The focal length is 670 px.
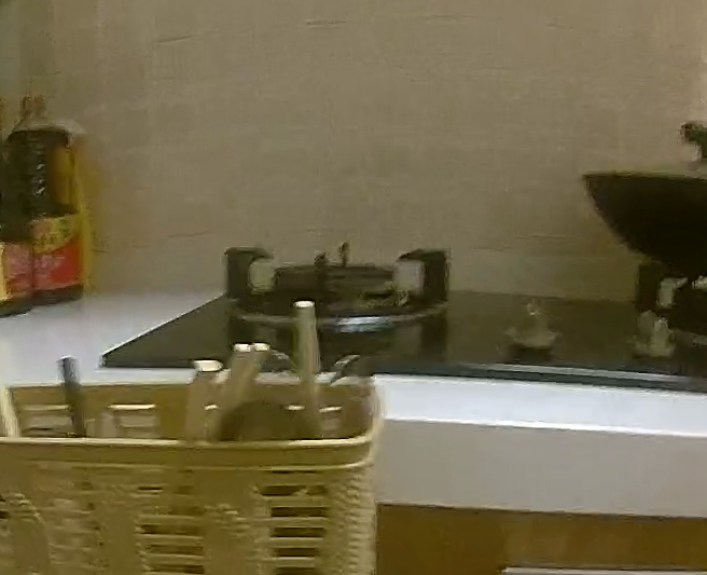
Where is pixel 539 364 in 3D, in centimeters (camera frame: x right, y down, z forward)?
(12.6, 4.6, 43.5)

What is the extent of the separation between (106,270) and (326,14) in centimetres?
50.7

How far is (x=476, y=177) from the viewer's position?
91.6 cm

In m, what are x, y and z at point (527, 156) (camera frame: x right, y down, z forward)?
(0.248, -0.189, 0.907)

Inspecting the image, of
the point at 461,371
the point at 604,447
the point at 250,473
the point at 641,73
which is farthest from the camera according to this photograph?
the point at 641,73

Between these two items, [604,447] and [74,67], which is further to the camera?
[74,67]

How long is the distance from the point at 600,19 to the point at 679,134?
19.3cm

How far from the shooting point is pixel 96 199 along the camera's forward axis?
956 millimetres

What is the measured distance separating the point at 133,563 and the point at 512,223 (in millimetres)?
786

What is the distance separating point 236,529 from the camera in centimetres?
22.0

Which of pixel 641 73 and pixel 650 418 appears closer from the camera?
pixel 650 418

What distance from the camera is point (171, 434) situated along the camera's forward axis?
0.289 meters

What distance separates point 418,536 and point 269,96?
71.2 cm

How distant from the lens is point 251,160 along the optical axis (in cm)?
93.6

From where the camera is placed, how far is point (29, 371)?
1.457 ft

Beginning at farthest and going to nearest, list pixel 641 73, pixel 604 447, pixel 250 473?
pixel 641 73 → pixel 604 447 → pixel 250 473

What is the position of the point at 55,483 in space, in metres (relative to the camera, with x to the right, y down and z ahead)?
(-0.110, 0.071, 0.221)

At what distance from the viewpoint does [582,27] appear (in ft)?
2.884

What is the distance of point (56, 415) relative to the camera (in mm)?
291

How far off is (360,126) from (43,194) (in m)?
0.439

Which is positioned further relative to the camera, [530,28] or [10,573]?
[530,28]

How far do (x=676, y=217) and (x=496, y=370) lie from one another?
0.956ft

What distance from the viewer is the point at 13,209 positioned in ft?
2.452
